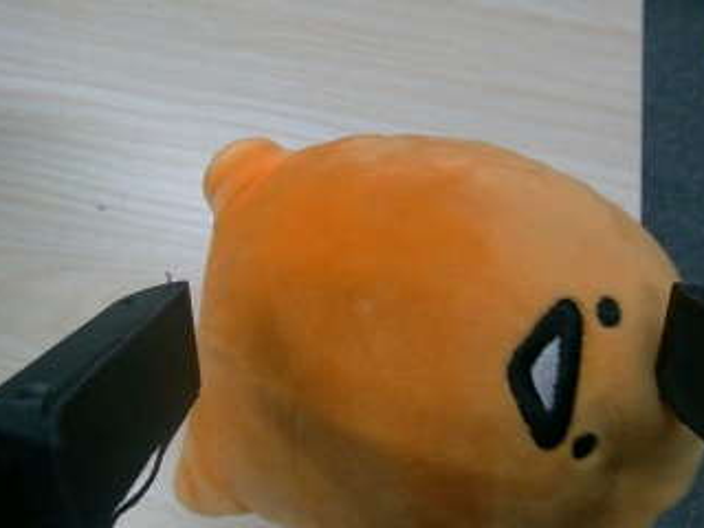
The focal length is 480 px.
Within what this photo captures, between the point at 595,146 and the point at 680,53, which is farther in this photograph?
the point at 680,53

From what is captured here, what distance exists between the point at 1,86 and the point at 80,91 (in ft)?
0.141

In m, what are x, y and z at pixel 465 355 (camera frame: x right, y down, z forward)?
(0.019, 0.016, 0.081)

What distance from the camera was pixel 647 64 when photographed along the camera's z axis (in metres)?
1.016

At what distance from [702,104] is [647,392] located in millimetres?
1183

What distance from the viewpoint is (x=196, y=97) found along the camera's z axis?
0.851 feet

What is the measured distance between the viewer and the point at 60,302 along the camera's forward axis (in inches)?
8.51

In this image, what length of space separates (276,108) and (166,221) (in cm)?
8.1

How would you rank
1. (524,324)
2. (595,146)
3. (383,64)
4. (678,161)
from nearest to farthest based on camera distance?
(524,324), (595,146), (383,64), (678,161)

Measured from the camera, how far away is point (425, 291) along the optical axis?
9.3 cm

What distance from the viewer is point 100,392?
2.43 inches

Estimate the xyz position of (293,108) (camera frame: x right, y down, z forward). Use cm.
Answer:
(-3.0, -8.2, 25.4)

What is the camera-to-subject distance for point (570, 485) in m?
0.080

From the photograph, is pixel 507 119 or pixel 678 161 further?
pixel 678 161

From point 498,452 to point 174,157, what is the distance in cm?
21.6

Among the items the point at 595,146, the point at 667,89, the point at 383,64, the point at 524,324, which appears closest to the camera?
the point at 524,324

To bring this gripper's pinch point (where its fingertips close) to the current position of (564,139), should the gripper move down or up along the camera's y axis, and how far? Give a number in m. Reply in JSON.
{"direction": "up", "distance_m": 0.070}

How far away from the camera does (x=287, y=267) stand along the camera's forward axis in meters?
0.106

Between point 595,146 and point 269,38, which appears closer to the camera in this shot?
point 595,146

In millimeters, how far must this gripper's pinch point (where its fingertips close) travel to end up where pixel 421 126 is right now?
156

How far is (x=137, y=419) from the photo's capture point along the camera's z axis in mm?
69

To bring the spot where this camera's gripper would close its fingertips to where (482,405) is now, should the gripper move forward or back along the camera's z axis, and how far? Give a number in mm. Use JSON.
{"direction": "back", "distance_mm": 32}

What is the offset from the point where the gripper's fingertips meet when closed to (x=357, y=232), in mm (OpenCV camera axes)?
(-15, -13, -9)

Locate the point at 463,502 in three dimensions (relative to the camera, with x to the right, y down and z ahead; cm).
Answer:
(2.1, 4.5, 8.9)

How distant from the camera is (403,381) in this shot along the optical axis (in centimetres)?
9.1

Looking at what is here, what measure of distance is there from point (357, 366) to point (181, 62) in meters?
0.239
